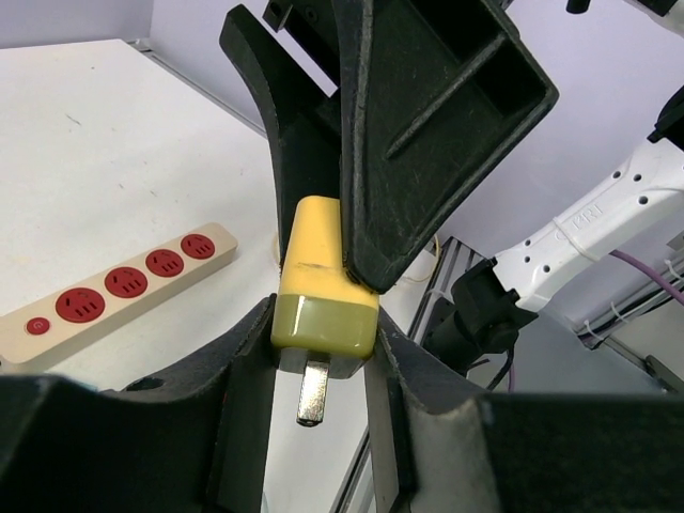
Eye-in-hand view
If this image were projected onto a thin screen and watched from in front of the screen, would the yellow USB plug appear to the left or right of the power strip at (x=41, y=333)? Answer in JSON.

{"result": "right"}

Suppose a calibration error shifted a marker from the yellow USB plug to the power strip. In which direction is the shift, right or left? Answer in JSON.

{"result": "left"}

